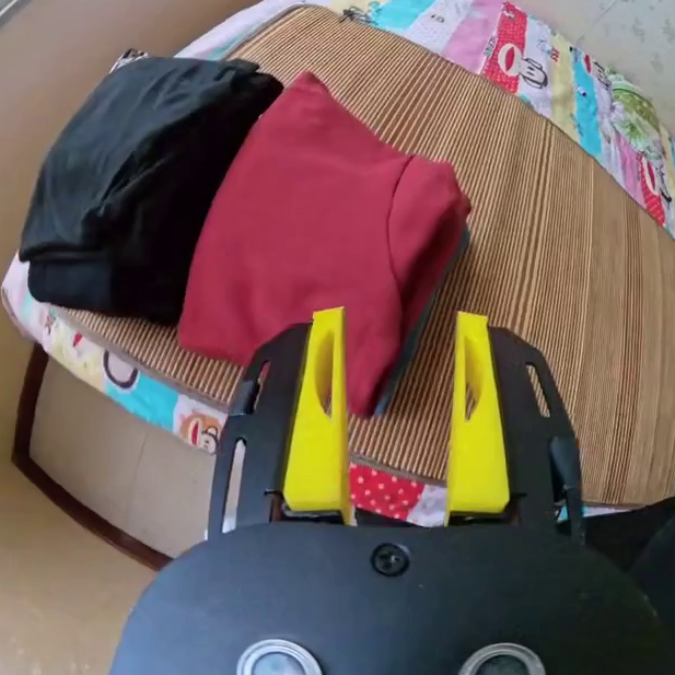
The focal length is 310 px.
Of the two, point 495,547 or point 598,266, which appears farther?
point 598,266

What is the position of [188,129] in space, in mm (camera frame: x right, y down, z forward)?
(-179, -223, 282)

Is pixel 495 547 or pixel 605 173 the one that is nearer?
pixel 495 547

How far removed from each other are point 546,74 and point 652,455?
1.184m

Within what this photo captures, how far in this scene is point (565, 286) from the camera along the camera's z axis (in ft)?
1.599

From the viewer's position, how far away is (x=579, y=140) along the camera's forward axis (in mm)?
563

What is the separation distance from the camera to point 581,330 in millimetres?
482

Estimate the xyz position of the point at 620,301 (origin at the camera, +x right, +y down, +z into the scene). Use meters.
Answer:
(0.648, -0.076, 0.506)

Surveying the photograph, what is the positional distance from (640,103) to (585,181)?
79.6 cm

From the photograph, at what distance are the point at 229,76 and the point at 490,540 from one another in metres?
0.478

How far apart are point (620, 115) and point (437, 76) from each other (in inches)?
34.12

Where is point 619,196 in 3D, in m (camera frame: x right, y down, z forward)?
(0.775, -0.400, 0.558)

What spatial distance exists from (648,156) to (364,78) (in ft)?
3.712

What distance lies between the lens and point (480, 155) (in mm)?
499

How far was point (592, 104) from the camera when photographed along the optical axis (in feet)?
2.035

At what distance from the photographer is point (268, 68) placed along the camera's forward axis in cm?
47.0

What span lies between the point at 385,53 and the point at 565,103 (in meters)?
0.586

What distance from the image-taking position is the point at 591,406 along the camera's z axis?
0.466 meters

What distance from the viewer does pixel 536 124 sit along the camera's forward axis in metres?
0.538

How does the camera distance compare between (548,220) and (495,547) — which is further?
(548,220)

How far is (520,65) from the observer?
57.7 centimetres
